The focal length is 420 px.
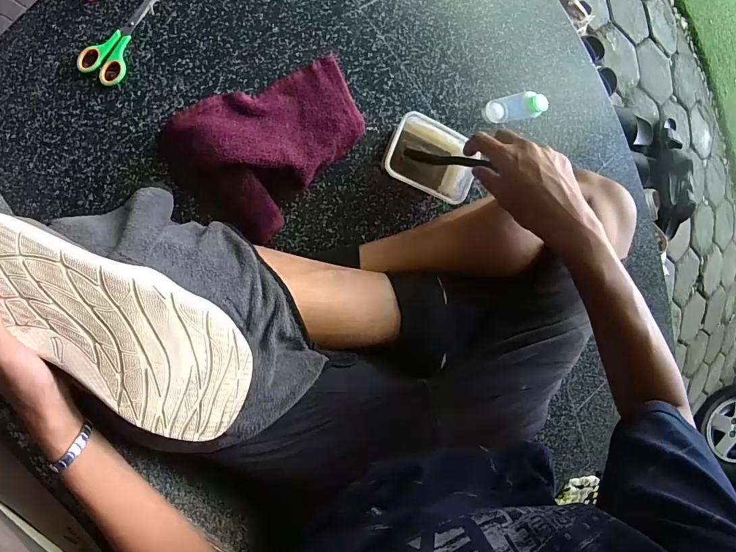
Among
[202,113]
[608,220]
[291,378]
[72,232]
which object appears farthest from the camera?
[608,220]

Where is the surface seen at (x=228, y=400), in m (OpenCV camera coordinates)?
(-0.107, 0.097, 0.301)

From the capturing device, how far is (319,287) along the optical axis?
0.388m

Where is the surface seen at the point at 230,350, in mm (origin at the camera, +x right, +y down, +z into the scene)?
(-100, 54, 290)

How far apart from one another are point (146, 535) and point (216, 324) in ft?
0.668

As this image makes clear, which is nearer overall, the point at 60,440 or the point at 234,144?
the point at 60,440

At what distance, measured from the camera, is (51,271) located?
21.6 cm

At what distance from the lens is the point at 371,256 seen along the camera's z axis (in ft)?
1.507

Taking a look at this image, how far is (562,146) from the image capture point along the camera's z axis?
0.747 meters

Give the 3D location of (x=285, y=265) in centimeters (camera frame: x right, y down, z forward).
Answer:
(-7.7, -1.0, 38.6)

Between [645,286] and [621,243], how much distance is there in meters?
0.622

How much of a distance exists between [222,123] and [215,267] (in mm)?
176

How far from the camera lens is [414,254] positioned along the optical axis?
0.447 m

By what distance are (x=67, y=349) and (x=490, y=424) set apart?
0.397 m

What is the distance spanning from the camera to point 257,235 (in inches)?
17.98

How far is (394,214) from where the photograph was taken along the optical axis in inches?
20.36

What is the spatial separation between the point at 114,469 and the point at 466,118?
704 millimetres

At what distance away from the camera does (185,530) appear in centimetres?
30.8

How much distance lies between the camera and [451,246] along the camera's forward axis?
439mm

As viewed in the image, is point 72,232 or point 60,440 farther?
point 72,232

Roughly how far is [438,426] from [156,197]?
0.350 metres

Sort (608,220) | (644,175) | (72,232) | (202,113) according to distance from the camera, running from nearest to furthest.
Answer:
(72,232) → (202,113) → (608,220) → (644,175)
